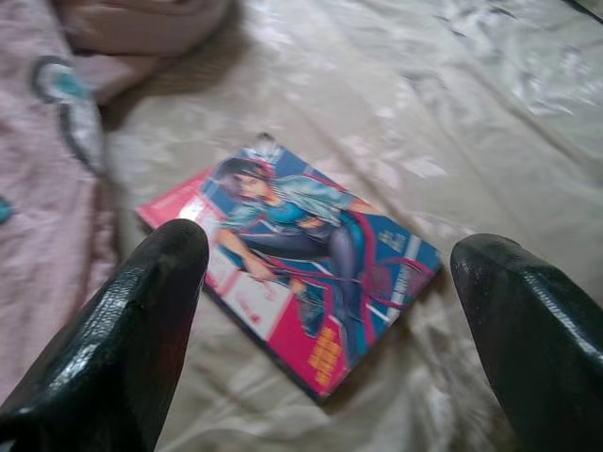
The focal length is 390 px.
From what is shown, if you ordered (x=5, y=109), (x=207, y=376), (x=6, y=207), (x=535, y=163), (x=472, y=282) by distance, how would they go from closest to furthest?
1. (x=472, y=282)
2. (x=207, y=376)
3. (x=6, y=207)
4. (x=5, y=109)
5. (x=535, y=163)

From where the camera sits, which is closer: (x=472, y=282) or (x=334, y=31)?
(x=472, y=282)

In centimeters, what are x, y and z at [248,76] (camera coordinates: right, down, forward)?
(-6.5, -17.8, 45.1)

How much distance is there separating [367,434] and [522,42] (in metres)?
0.630

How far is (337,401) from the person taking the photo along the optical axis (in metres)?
0.236

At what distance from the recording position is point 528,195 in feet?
1.206

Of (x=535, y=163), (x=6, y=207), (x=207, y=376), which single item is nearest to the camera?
(x=207, y=376)

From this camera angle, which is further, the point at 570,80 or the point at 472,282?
the point at 570,80

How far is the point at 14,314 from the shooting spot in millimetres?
221

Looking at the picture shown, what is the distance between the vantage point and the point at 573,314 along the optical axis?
0.201ft

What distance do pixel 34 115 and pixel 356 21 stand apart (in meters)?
0.459

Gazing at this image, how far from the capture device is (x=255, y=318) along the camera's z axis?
25.5cm

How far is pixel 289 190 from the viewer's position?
0.332 m

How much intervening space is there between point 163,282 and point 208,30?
489 millimetres

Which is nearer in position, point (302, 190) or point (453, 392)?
point (453, 392)

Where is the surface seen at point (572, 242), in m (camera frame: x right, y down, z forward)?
(0.244, 0.016, 0.336)

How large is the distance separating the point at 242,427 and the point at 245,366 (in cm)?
3.5

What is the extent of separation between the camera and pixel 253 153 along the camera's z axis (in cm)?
36.1

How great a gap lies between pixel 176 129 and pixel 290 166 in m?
0.126

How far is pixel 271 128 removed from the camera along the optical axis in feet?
1.299

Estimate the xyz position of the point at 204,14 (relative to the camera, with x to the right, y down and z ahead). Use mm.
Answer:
(-118, -255, 453)

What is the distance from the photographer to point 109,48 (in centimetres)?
39.2

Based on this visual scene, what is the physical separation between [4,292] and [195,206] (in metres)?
0.137
